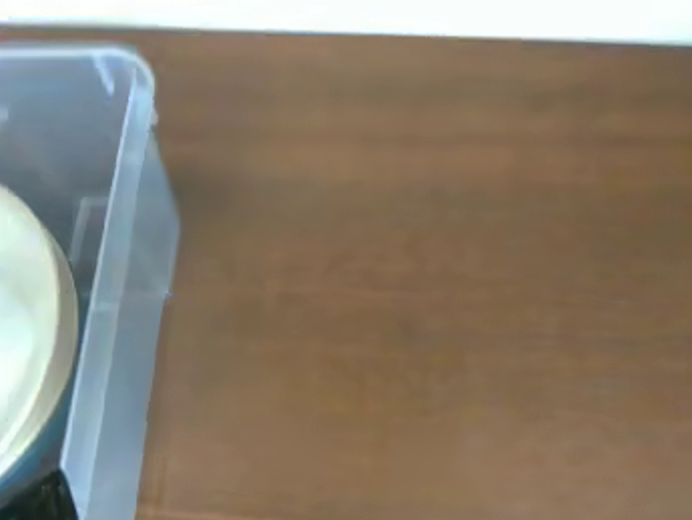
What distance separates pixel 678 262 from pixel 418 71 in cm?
25.2

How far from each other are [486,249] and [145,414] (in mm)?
250

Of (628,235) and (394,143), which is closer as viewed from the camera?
(628,235)

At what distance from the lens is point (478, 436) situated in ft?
1.306

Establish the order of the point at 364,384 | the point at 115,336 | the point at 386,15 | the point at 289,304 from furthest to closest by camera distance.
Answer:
the point at 386,15 > the point at 289,304 > the point at 364,384 > the point at 115,336

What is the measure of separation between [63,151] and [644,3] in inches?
17.72

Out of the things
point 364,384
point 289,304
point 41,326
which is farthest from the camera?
point 289,304

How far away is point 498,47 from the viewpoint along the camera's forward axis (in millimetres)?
545

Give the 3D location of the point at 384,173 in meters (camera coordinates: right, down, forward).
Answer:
(0.030, -0.065, 0.490)

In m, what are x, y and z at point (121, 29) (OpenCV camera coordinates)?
(-0.190, -0.197, 0.569)

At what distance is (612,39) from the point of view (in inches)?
21.37

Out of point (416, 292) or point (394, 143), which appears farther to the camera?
point (394, 143)

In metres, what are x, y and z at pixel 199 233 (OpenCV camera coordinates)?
(-0.103, -0.018, 0.472)

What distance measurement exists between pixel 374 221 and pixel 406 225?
23mm

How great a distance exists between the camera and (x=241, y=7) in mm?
551

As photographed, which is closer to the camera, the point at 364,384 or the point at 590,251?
the point at 364,384

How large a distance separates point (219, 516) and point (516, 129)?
0.349 metres

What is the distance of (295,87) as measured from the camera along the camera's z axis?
0.532 meters

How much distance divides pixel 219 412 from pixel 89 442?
139 mm

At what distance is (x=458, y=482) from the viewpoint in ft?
1.266

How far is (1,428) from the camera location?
0.370 meters

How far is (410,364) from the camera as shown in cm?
42.1

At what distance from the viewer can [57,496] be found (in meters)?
0.096
